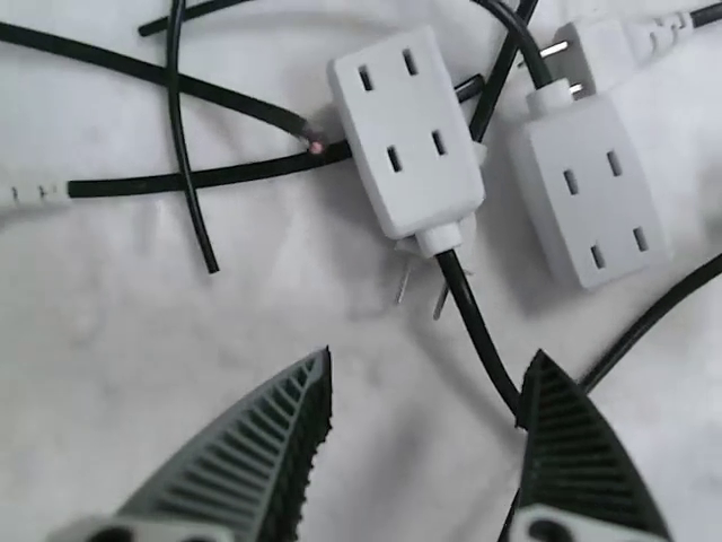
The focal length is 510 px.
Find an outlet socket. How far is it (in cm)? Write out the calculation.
Pixel: (406, 136)
Edges: (375, 44), (440, 224)
Apparent size = sqrt((440 - 375)^2 + (224 - 44)^2) = 191 px
Physical size ≈ 5.0 cm
Distance = focal length * physical size / apparent size = 510 * 5.0 / 191 = 13.4 cm
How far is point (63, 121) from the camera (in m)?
0.154
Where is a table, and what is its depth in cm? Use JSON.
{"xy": [148, 340], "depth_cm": 15.7}
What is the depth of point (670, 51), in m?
0.157
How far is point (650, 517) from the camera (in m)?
0.077
